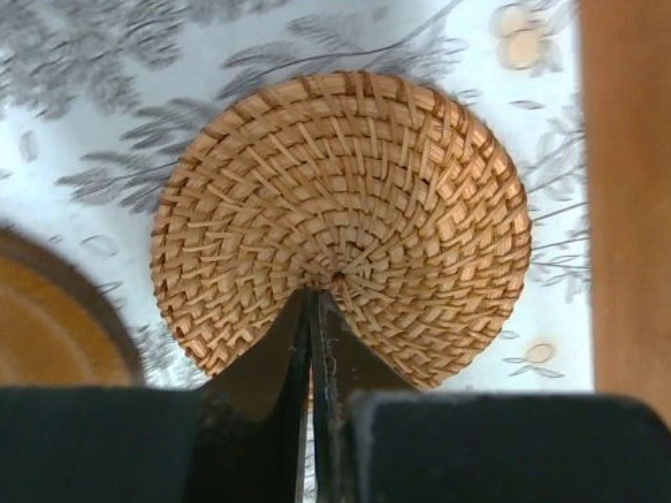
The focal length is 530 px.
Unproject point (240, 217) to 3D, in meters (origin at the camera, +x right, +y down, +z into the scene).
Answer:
(-0.026, -0.009, 0.140)

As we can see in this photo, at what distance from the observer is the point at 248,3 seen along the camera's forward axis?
11.9cm

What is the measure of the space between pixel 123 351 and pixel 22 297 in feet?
0.105

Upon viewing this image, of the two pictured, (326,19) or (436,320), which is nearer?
(326,19)

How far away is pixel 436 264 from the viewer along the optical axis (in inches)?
5.87

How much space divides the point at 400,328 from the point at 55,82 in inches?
4.46

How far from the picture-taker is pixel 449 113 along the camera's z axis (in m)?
0.132

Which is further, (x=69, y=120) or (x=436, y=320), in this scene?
(x=436, y=320)

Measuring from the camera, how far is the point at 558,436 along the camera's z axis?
0.108 ft

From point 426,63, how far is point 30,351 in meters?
0.137

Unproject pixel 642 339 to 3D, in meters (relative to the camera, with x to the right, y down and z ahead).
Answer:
(0.081, 0.023, 0.142)

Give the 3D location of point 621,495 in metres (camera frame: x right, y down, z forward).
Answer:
(0.016, 0.014, 0.031)

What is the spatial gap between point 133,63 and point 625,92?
11.3 centimetres

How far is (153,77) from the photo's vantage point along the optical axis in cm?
12.5

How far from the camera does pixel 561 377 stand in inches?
7.15

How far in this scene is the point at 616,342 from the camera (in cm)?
15.8

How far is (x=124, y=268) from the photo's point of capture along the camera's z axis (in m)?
0.148

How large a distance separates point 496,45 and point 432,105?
0.021 meters

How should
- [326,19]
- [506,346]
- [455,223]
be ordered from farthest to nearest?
1. [506,346]
2. [455,223]
3. [326,19]

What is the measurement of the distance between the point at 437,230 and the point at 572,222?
0.041 meters

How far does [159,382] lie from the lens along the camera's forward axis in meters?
0.167

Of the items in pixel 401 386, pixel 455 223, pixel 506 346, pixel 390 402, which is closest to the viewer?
pixel 390 402

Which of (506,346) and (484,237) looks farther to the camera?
(506,346)
